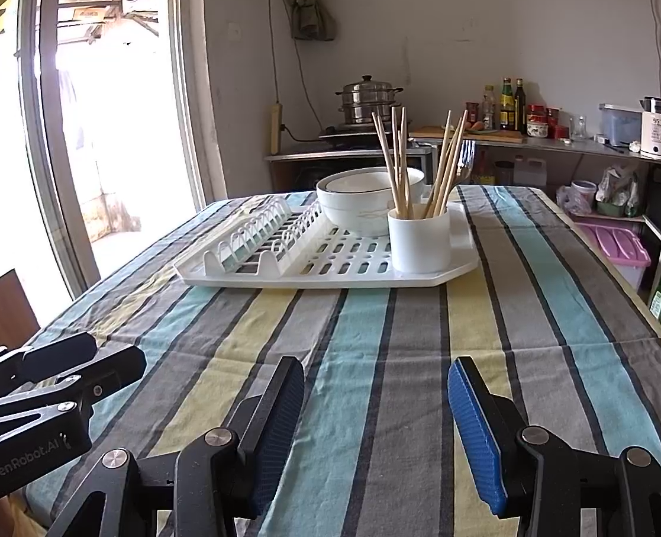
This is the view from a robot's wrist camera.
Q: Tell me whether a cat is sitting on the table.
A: No, there is no cat on the table.
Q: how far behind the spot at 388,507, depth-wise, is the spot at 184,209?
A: ~136.7 centimetres
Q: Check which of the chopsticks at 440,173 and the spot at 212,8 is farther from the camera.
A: the spot at 212,8
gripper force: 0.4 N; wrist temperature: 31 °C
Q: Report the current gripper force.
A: 0.4 N
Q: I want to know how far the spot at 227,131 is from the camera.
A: ~135.3 centimetres
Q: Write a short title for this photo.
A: Robot gripper at a kitchen table
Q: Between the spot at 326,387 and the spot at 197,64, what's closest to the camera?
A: the spot at 326,387
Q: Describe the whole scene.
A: A table with a striped cloth stands in a room, seen from behind black gripper fingers with blue pads. A white dish rack on the table holds bowls and a white cup of wooden sticks. Behind it are counters with a metal pot, bottles and jars, and bright daylight comes in from the left.
